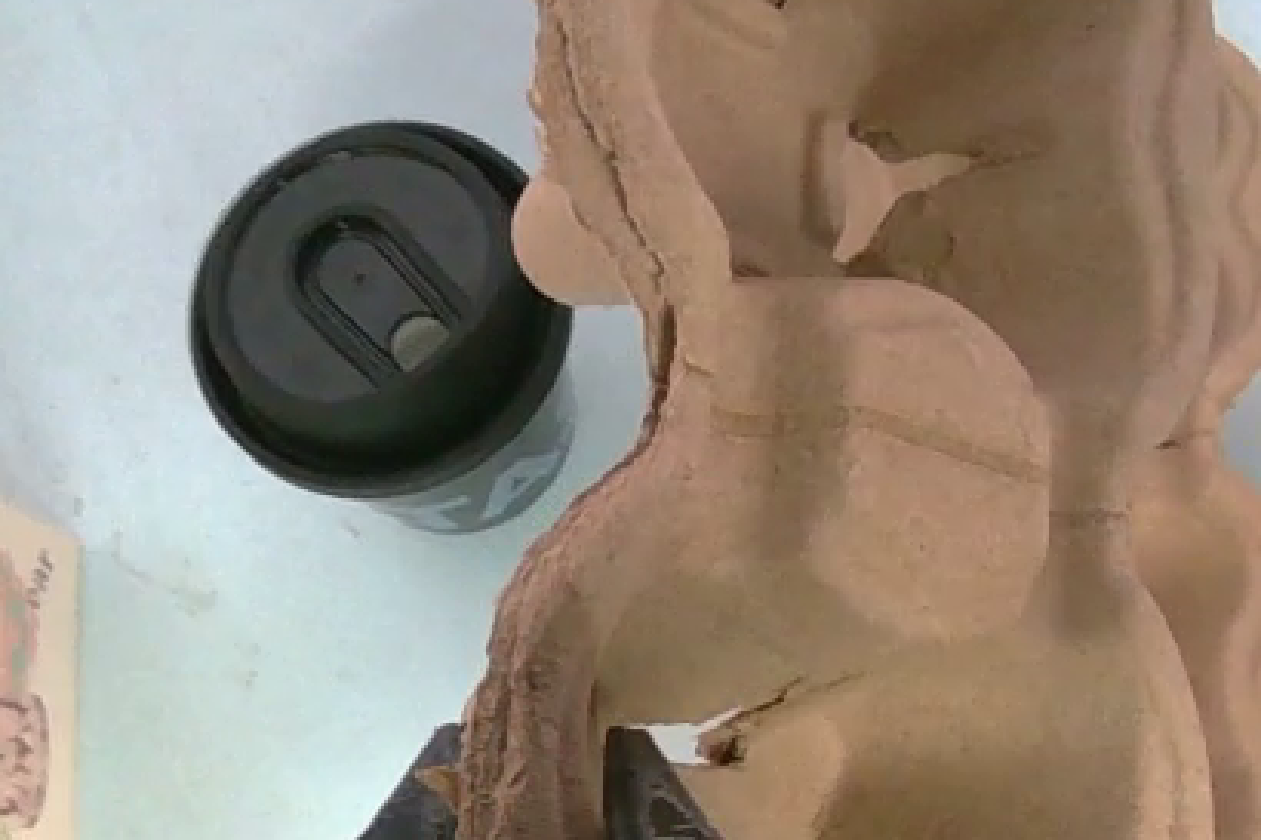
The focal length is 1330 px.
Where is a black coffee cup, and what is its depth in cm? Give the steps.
Position in the image: (376, 333)
Edges: (382, 124), (382, 509)
Span in pixels = 509 - 124 = 385 px
Physical span: about 8.6 cm
Depth = focal length * physical span / span in pixels = 1330 * 8.6 / 385 = 29.7 cm
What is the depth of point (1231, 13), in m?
0.380
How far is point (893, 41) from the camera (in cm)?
18.4
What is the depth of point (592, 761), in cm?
11.4
